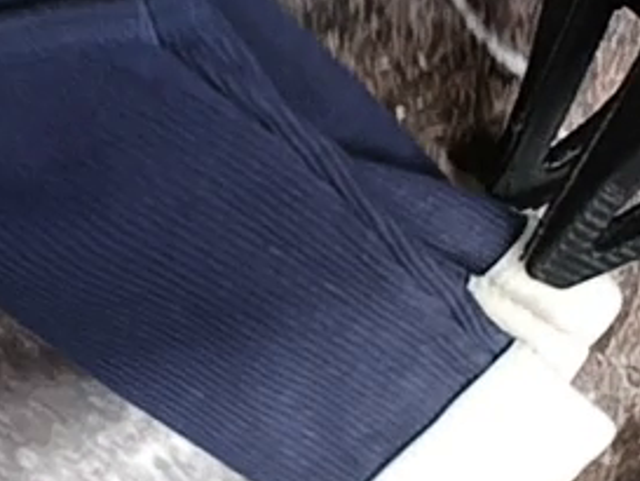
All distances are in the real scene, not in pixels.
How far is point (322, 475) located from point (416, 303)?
0.045 meters

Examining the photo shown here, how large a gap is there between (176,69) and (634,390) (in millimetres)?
173

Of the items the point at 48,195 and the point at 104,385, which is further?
the point at 104,385

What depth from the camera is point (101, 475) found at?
17.7 centimetres

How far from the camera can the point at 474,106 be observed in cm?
20.8

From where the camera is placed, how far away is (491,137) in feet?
0.693

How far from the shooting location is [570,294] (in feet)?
0.618

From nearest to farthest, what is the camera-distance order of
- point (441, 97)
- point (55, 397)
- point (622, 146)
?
point (622, 146), point (55, 397), point (441, 97)

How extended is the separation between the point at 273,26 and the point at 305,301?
0.062m

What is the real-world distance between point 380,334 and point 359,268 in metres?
0.016

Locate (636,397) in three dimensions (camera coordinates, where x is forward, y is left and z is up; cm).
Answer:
(23.9, -10.0, -5.1)

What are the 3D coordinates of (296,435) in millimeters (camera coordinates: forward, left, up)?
(177, 5, -44)

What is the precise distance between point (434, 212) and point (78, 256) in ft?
0.259

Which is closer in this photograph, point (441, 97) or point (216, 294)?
point (216, 294)

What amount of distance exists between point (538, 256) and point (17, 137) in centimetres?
11.6

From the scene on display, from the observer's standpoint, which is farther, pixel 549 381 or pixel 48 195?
pixel 549 381

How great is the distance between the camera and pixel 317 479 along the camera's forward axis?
7.09 inches

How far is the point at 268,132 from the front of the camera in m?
0.163

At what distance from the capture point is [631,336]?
236 mm

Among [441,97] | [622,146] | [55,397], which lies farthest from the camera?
[441,97]

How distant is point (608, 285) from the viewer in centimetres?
19.3

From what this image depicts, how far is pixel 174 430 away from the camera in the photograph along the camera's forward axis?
174mm

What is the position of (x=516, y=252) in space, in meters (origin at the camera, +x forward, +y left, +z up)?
(0.188, -0.047, -0.003)
